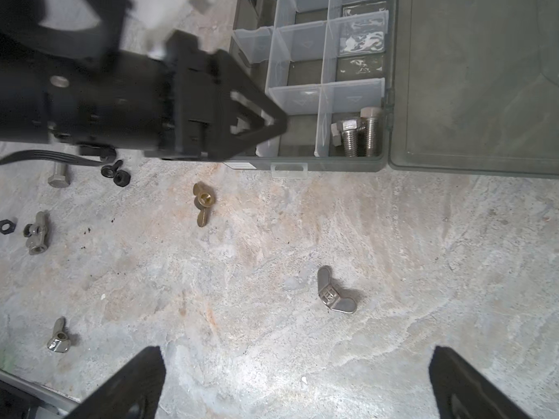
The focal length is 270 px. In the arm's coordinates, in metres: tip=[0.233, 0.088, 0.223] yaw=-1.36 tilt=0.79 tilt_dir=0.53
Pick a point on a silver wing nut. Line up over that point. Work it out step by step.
Silver wing nut: pixel (335, 295)
Spot straight below the gripper: (352, 310)
Offset right in the image ≈ -0.017 m
Offset up in the image ≈ 0.013 m
Image right, in the arm's axes = (cos(yaw), sin(yaw)) = (cos(-1.36), sin(-1.36)) = (0.209, -0.978)
Image up, in the arm's axes = (-sin(yaw), cos(yaw)) = (0.978, 0.209)
Move = offset right × image right + offset up × image up = -0.017 × (0.209, -0.978) + 0.013 × (0.978, 0.209) = (0.009, 0.019) m
Target = tip + move = (0.233, 0.088) + (0.009, 0.019) = (0.242, 0.107) m
Length of the move = √(0.009² + 0.019²) = 0.021 m
Lined up before the move (within 0.02 m)? 0.021 ≥ 0.02, so no
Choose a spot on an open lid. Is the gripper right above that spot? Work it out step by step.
Open lid: pixel (510, 69)
Spot straight below the gripper: (352, 310)
Offset right in the image ≈ 0.178 m
Offset up in the image ≈ 0.227 m
Image right, in the arm's axes = (cos(yaw), sin(yaw)) = (cos(-1.36), sin(-1.36)) = (0.209, -0.978)
Image up, in the arm's axes = (-sin(yaw), cos(yaw)) = (0.978, 0.209)
Move = offset right × image right + offset up × image up = 0.178 × (0.209, -0.978) + 0.227 × (0.978, 0.209) = (0.259, -0.127) m
Target = tip + move = (0.233, 0.088) + (0.259, -0.127) = (0.492, -0.039) m
Length of the move = √(0.259² + (-0.127)²) = 0.288 m
Lined up (within 0.02 m)? 0.288 ≥ 0.02, so no
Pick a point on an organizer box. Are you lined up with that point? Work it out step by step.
Organizer box: pixel (340, 164)
Spot straight below the gripper: (352, 310)
Offset right in the image ≈ -0.001 m
Offset up in the image ≈ 0.138 m
Image right, in the arm's axes = (cos(yaw), sin(yaw)) = (cos(-1.36), sin(-1.36)) = (0.209, -0.978)
Image up, in the arm's axes = (-sin(yaw), cos(yaw)) = (0.978, 0.209)
Move = offset right × image right + offset up × image up = -0.001 × (0.209, -0.978) + 0.138 × (0.978, 0.209) = (0.135, 0.030) m
Target = tip + move = (0.233, 0.088) + (0.135, 0.030) = (0.368, 0.118) m
Length of the move = √(0.135² + 0.030²) = 0.138 m
Lined up (within 0.02 m)? 0.138 ≥ 0.02, so no
